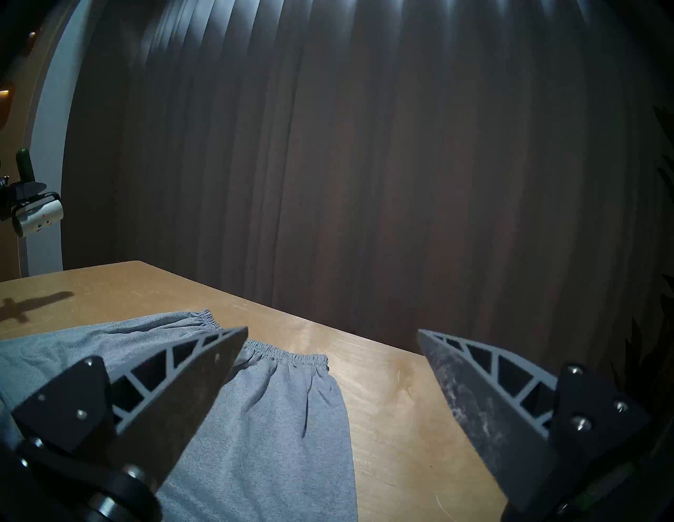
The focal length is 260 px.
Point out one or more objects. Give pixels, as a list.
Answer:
- roll (42, 220)

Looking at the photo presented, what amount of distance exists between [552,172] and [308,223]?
996mm

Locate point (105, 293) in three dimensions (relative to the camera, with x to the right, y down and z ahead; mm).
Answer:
(-495, 73, 489)

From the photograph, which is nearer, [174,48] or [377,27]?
[377,27]

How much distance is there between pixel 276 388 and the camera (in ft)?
1.01

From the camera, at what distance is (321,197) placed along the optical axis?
1.18 metres

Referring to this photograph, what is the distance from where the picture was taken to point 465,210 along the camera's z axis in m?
0.93

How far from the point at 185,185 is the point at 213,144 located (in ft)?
1.09

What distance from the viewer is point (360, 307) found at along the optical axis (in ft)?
3.84

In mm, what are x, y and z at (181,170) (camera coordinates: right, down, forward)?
(-952, -561, 1508)

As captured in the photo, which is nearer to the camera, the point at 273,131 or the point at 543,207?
the point at 543,207

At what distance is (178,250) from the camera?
1.60 meters

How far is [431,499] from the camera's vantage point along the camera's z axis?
18.8cm

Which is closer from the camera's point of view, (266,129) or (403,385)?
(403,385)

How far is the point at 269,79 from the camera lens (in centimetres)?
118.6

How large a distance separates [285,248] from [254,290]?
0.981 feet

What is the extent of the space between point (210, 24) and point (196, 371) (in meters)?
2.11

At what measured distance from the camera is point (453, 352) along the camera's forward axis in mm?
83
